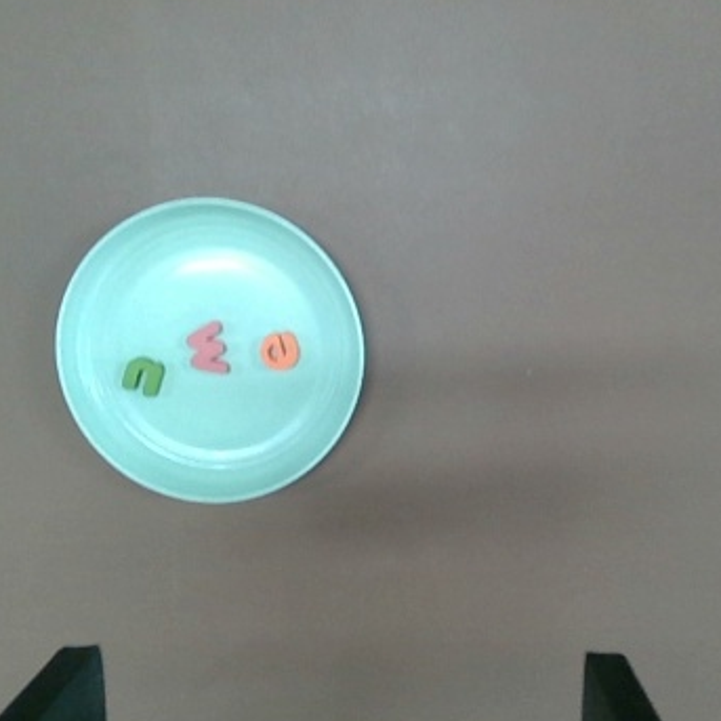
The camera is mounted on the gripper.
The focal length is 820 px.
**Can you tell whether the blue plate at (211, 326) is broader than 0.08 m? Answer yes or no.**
yes

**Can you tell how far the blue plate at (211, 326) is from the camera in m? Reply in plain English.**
0.541 m.

